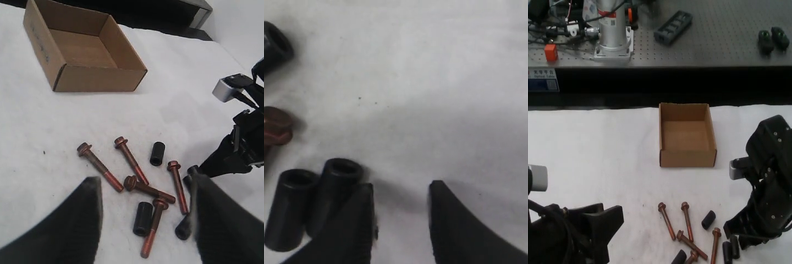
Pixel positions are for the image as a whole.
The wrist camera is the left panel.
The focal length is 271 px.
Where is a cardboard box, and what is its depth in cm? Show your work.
Location: (85, 54)
Edge pixels: (32, 46), (132, 46)
Span in pixels = 132 - 32 = 100 px
Real span ~ 15.8 cm
Depth = focal length * real span / span in pixels = 271 * 15.8 / 100 = 42.8 cm
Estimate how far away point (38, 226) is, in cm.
7.9
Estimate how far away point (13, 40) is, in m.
0.405
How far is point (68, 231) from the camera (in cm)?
7.5
